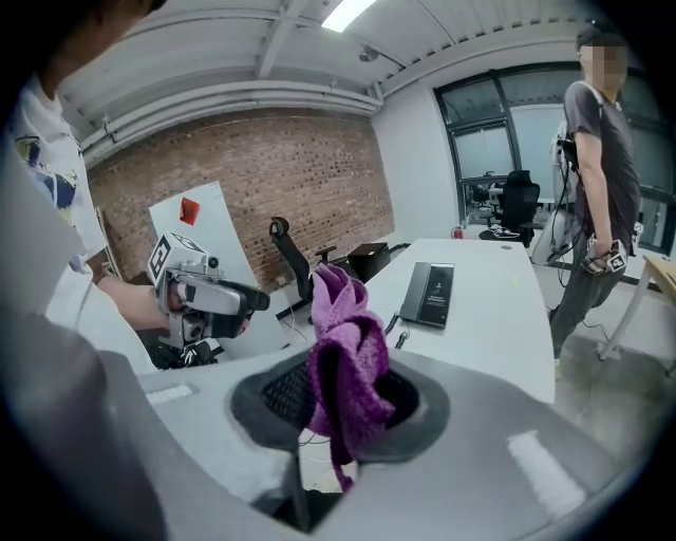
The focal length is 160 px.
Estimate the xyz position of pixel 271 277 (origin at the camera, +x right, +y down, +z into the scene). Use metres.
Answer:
(-0.828, 0.121, 1.746)

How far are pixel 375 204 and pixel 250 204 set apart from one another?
186.9 centimetres

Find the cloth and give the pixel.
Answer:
[343, 360]

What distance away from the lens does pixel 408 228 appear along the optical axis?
105.24 inches

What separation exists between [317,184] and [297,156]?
0.421 metres

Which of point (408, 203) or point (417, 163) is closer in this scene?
point (417, 163)

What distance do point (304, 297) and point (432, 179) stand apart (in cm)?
233.7

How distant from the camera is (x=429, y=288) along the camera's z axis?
39.3 centimetres

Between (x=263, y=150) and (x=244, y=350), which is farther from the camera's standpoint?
(x=263, y=150)

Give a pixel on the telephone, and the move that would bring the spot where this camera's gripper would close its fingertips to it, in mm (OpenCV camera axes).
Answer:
(433, 293), offset (239, 15, 272)

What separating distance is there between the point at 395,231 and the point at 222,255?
108.00 inches

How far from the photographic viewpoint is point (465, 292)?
1.380 feet

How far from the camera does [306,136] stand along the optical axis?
1.683 meters

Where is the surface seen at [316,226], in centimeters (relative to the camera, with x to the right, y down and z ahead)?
(-35.1, -51.6, 199.0)

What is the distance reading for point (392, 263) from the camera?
0.742 m

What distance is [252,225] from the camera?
5.038 feet

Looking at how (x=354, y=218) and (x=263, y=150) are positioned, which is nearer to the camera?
(x=263, y=150)

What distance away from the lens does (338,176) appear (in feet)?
6.734

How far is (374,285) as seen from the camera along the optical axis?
23.93 inches
